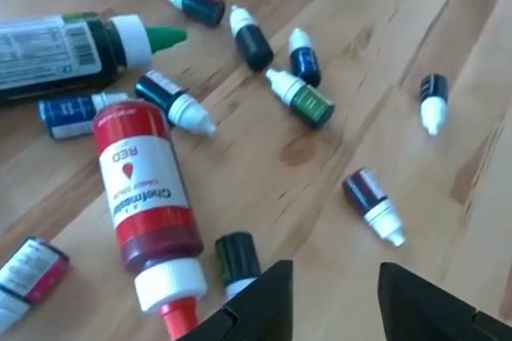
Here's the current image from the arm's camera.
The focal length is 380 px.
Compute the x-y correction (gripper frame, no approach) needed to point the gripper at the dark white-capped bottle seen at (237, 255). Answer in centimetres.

The alignment correction needed for the dark white-capped bottle seen at (237, 255) in the tool frame is 4.4 cm to the left and 2.6 cm down.

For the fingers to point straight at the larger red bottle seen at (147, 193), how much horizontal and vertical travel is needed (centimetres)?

Approximately 8.0 cm to the left and 0.8 cm up.

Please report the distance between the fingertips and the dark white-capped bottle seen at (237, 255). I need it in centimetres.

About 8.6 cm.

